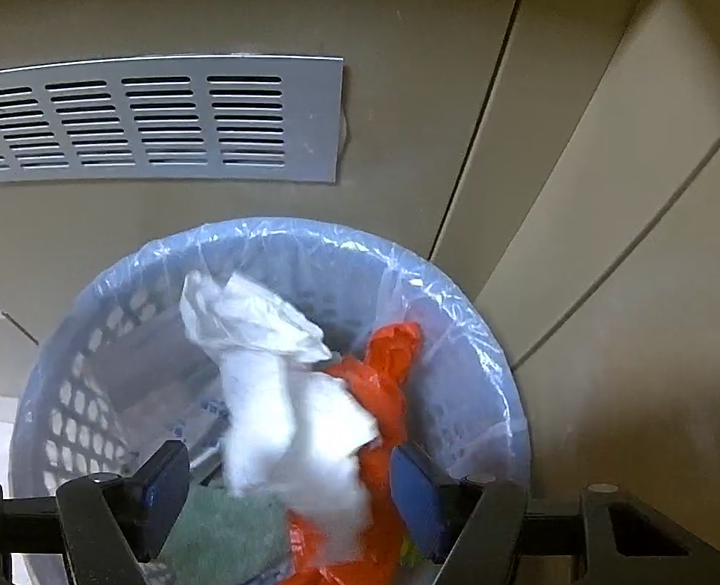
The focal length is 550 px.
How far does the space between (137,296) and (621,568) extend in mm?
260

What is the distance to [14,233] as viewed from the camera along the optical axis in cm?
30.9

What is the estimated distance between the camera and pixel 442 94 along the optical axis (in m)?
0.216

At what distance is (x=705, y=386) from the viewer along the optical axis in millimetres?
135

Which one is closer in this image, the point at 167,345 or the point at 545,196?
the point at 545,196

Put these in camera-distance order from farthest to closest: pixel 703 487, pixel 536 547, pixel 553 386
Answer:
1. pixel 553 386
2. pixel 703 487
3. pixel 536 547

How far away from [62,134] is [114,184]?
0.044 metres

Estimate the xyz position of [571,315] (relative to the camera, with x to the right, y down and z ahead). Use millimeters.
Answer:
(93, 9, 234)

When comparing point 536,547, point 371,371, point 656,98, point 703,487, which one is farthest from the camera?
point 371,371

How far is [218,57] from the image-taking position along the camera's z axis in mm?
198

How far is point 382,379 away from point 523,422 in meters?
0.073

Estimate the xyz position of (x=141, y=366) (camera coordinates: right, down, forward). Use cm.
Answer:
(-12.0, 4.1, 29.2)

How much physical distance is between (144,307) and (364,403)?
0.125 meters

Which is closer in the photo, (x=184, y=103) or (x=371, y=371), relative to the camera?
(x=184, y=103)

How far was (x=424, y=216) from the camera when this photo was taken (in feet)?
0.967

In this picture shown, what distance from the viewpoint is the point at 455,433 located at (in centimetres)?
28.2

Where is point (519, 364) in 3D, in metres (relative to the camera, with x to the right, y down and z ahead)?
(0.086, 0.037, 0.290)

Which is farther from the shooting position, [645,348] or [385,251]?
[385,251]

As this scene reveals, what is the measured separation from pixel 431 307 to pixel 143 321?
0.494 ft

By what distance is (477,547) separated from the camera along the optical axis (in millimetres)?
73

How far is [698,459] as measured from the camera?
133 millimetres

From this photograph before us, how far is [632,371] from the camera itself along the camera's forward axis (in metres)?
0.178

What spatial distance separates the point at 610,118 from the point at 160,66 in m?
0.178
